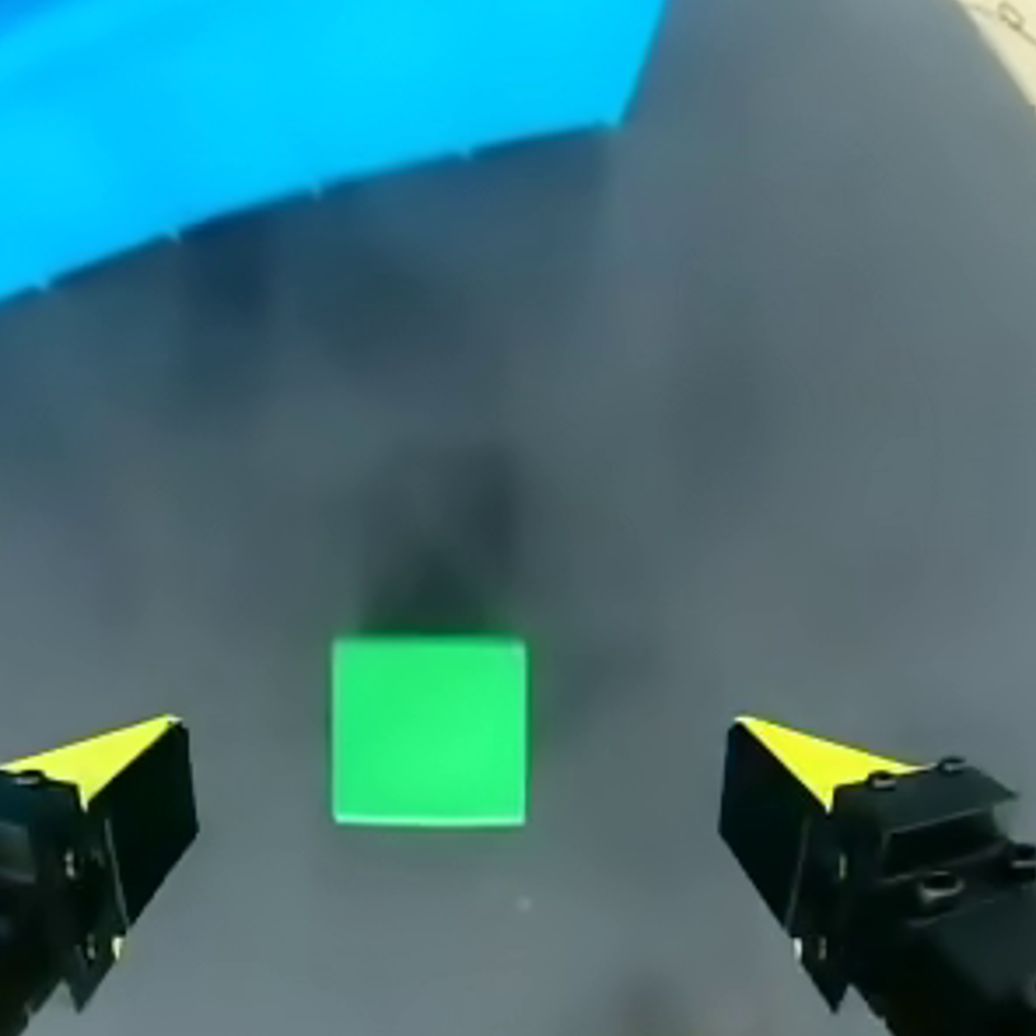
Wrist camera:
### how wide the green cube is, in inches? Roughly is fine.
1 inch.

